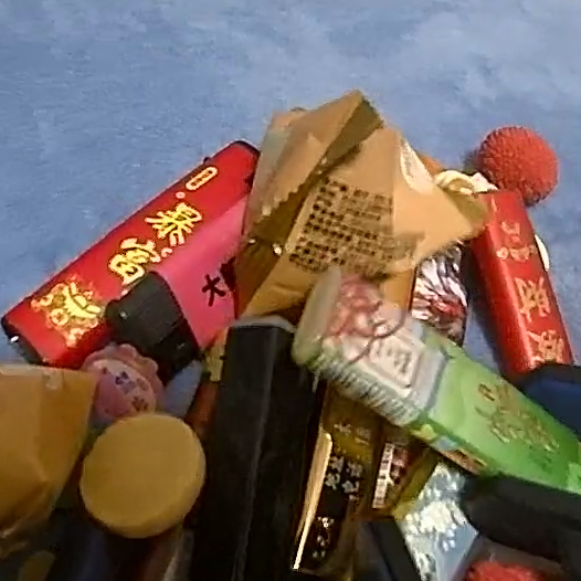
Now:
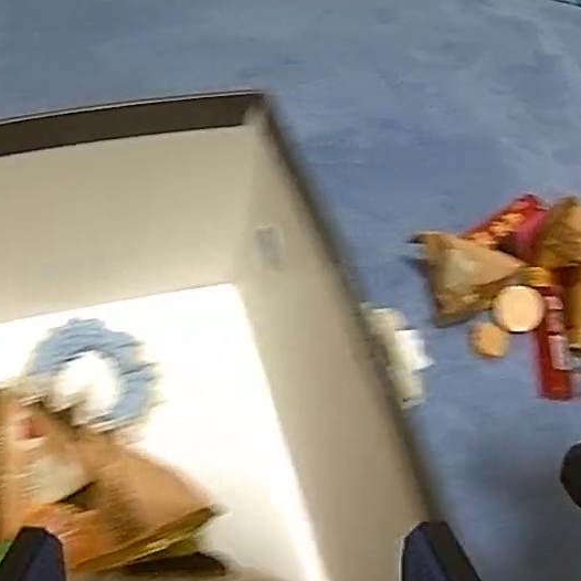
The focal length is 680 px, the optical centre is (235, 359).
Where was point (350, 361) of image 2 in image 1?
out of view
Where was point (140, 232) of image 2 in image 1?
out of view
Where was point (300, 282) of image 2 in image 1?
out of view
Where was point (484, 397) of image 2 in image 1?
out of view
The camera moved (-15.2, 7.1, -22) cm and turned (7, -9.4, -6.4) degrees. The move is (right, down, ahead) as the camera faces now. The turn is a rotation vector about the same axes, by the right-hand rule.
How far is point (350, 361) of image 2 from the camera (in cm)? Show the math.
In image 1: out of view, so can't triangulate
Estimated depth ~ 20.8 cm
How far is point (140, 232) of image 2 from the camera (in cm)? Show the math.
In image 1: out of view, so can't triangulate
Estimated depth ~ 28.6 cm
